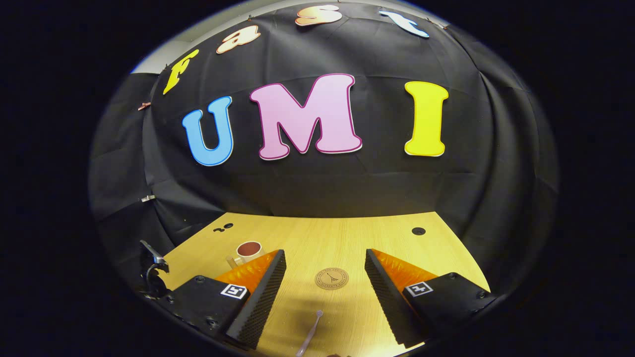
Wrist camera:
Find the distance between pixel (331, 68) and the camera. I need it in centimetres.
39.6 cm.
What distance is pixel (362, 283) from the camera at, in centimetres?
31.6 cm.
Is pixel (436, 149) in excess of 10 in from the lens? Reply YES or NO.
YES.
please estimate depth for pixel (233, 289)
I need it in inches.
2.5 in.
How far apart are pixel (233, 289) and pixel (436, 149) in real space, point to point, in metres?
0.644 m.
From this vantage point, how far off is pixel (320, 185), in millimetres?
595 mm.
